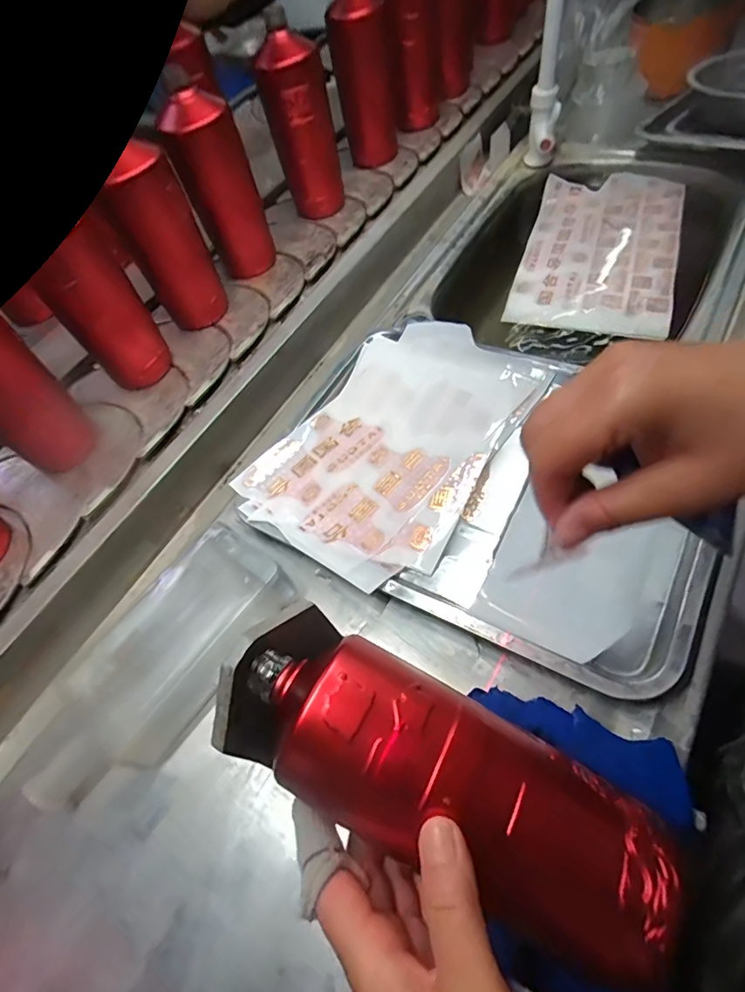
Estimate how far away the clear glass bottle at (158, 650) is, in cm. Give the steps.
Edge pixels: (245, 540), (38, 807)
Actual size: about 26.8 cm
Size in the image = sqrt((245 - 38)^2 + (807 - 540)^2) = 338 px
Focal length: about 500 px
Depth = focal length * actual size / size in the image = 500 * 26.8 / 338 = 39.6 cm
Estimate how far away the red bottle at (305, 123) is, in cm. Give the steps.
Edge pixels: (281, 27), (316, 221)
Actual size: about 26.0 cm
Size in the image = sqrt((316 - 281)^2 + (221 - 27)^2) = 197 px
Depth = focal length * actual size / size in the image = 500 * 26.0 / 197 = 66.0 cm
